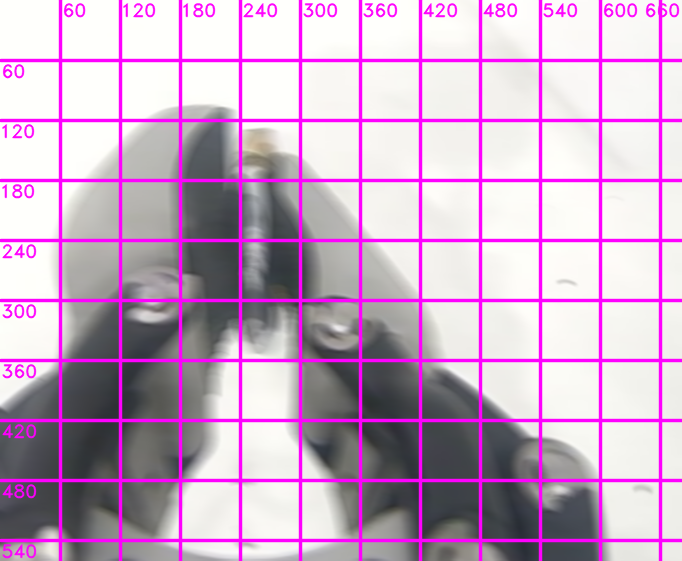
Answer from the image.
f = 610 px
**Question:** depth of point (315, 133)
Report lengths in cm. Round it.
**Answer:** 19

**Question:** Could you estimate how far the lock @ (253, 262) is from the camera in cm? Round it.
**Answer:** 10

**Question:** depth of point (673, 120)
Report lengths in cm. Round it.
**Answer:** 18

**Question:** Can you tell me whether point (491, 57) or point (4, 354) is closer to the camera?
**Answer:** point (491, 57)

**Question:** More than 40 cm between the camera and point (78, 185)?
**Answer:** No

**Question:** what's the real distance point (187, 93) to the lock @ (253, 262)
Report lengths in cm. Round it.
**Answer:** 11

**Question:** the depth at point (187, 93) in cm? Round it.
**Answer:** 19

